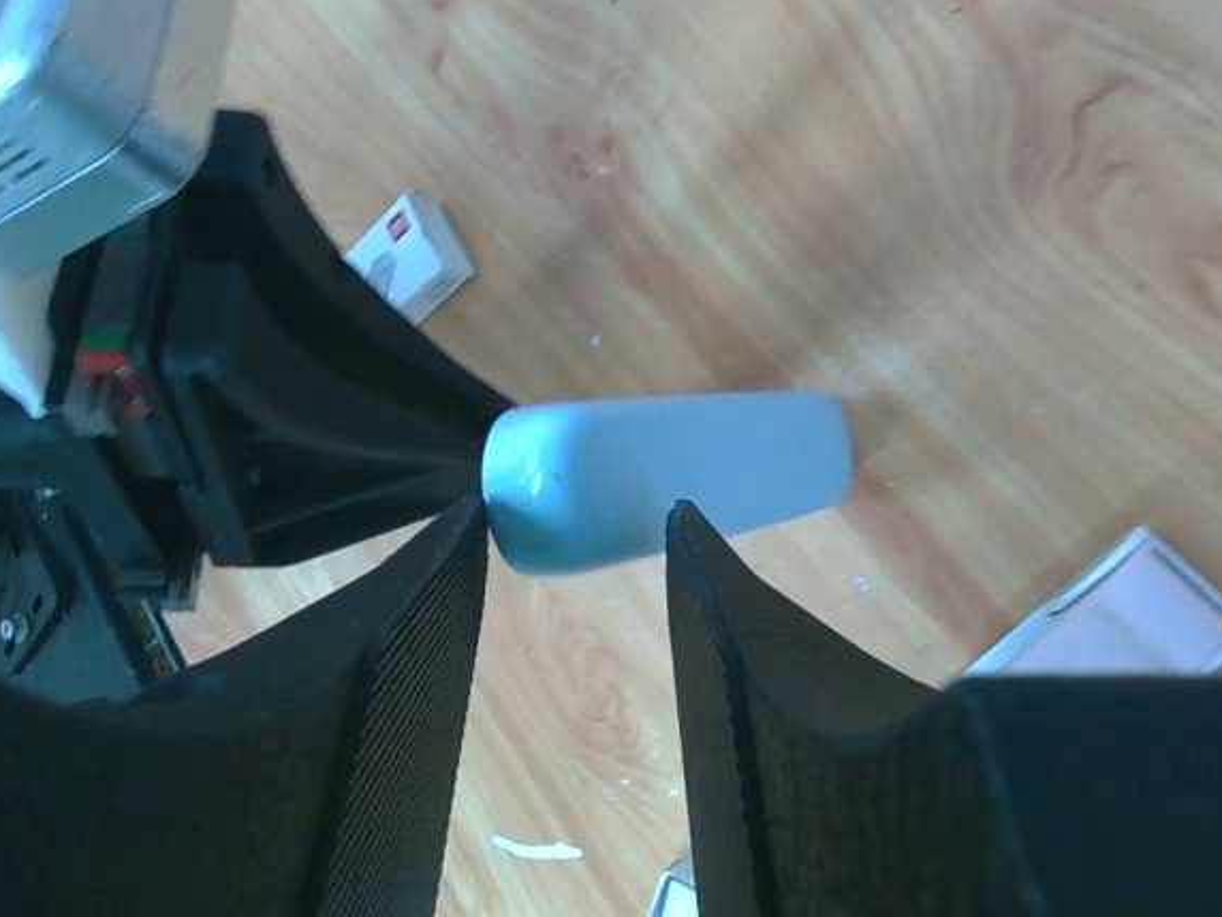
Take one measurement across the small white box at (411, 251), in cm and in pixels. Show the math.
Actual size ≈ 3.3 cm
Opposite edges: (380, 220), (451, 291)
Size in the image = √((451 - 380)² + (291 - 220)²) = 100 px
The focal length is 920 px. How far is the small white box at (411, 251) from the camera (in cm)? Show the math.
Depth = focal length × actual size / size in the image = 920 × 3.3 / 100 = 30.4 cm
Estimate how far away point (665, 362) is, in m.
0.266
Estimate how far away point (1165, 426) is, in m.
0.201
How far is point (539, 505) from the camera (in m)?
0.140
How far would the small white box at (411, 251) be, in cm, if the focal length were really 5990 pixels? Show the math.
Depth = focal length × actual size / size in the image = 5990 × 3.3 / 100 = 197.7 cm
